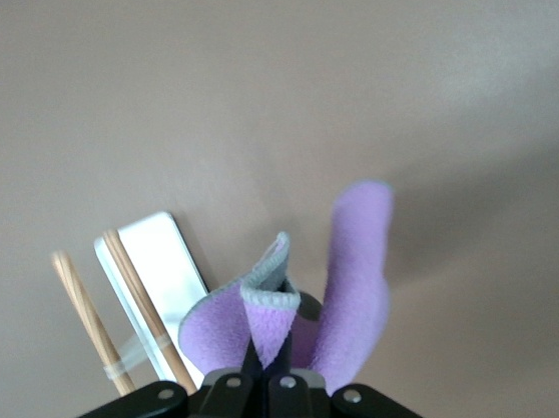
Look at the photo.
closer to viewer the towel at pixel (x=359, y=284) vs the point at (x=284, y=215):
The towel at pixel (x=359, y=284)
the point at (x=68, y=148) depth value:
47.7 cm
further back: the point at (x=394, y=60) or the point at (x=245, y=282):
The point at (x=394, y=60)
